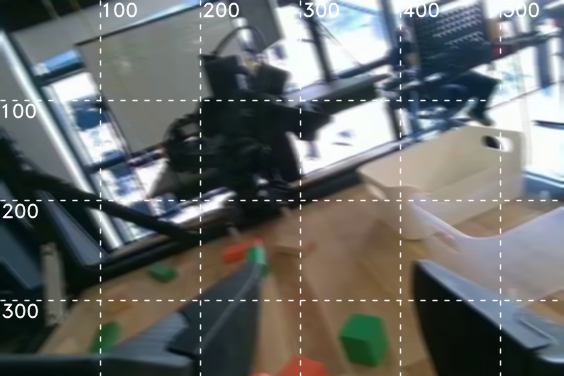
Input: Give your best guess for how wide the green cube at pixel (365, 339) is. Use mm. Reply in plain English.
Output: The width across the green cube at pixel (365, 339) works out to 40 mm.
